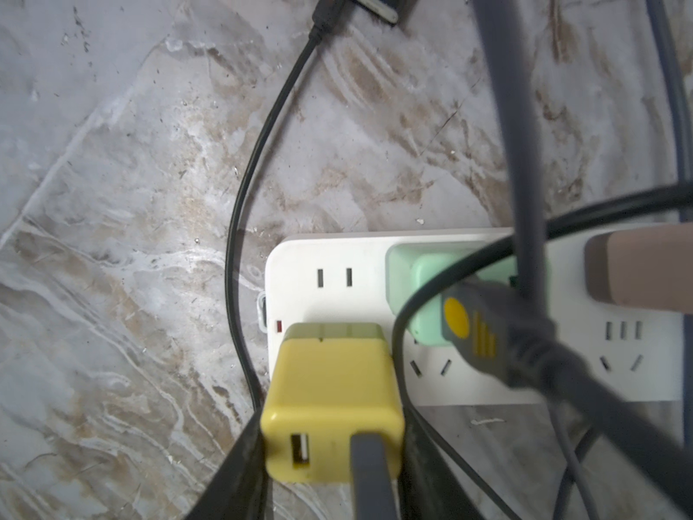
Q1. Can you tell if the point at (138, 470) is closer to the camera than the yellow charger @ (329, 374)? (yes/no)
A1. No

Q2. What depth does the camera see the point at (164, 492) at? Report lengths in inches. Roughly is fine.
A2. 6 in

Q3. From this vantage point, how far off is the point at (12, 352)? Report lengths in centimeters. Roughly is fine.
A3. 15 cm

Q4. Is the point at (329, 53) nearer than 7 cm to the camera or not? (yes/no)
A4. No

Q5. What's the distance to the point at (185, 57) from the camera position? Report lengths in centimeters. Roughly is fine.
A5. 14 cm

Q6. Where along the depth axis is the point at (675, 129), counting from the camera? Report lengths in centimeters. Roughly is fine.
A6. 15 cm

